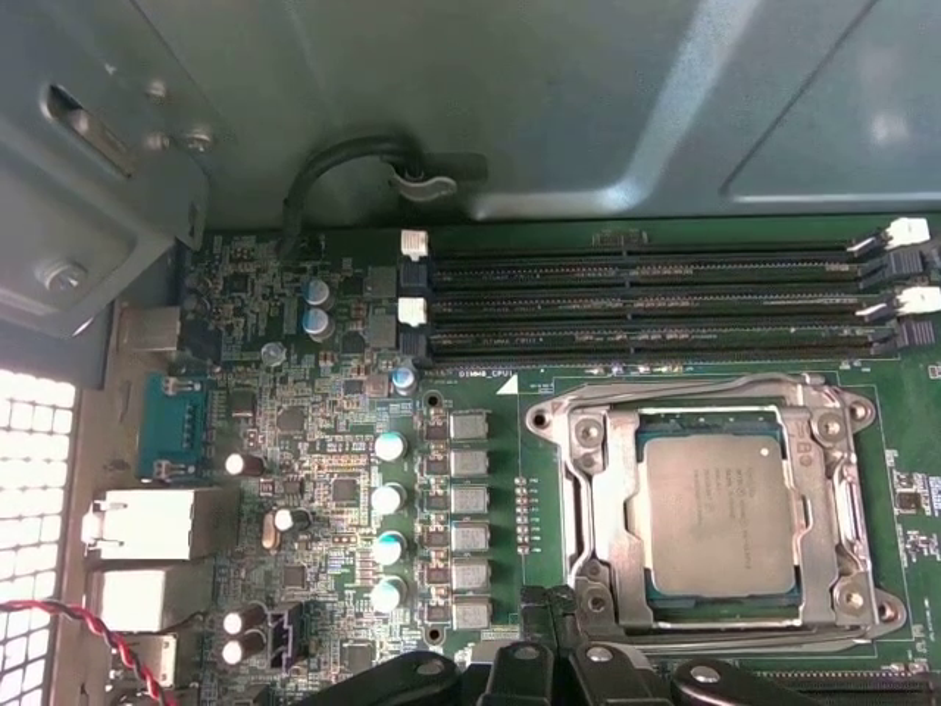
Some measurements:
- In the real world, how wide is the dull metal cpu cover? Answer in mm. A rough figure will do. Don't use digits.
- forty-three millimetres
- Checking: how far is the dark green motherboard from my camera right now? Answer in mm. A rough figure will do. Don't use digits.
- one hundred seventy-two millimetres
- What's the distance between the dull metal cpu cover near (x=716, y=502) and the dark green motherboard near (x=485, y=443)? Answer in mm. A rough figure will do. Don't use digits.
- sixty-six millimetres
